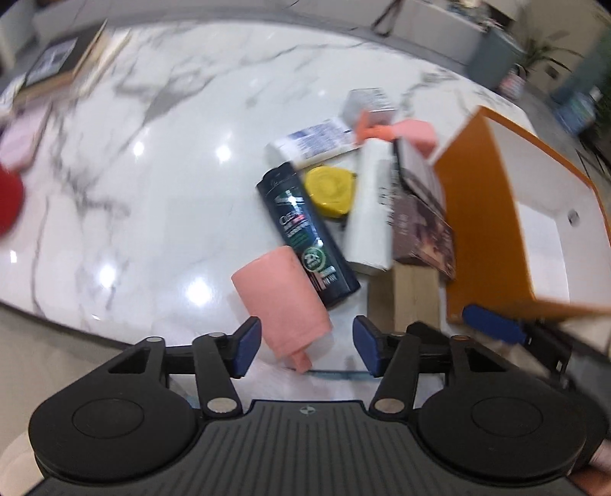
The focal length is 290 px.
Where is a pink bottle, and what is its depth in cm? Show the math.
Location: (282, 301)
Opposite edges: (257, 258), (308, 348)
Size in the image = sqrt((308 - 257)^2 + (348 - 258)^2) = 103 px
Actual size ≈ 7.2 cm
Depth = focal length * actual size / size in the image = 290 * 7.2 / 103 = 20.3 cm
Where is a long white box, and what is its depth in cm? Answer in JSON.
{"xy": [372, 214], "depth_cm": 26.2}
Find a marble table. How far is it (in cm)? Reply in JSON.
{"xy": [152, 190], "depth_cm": 26.2}
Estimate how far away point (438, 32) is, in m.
1.163
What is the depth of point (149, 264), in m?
0.236
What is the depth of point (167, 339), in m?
0.217
